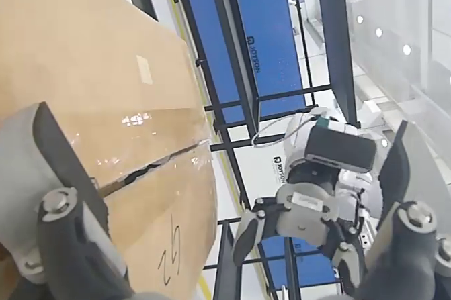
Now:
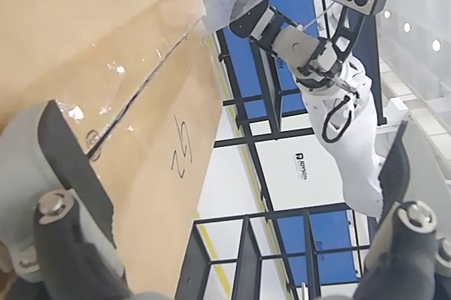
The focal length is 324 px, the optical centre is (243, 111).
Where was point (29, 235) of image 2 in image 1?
on the gripper
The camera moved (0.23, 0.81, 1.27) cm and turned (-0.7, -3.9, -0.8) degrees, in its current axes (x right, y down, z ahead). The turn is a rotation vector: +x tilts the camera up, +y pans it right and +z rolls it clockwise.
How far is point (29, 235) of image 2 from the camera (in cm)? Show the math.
In image 1: it moves with the camera, so can't triangulate
Estimated depth ≈ 8.2 cm
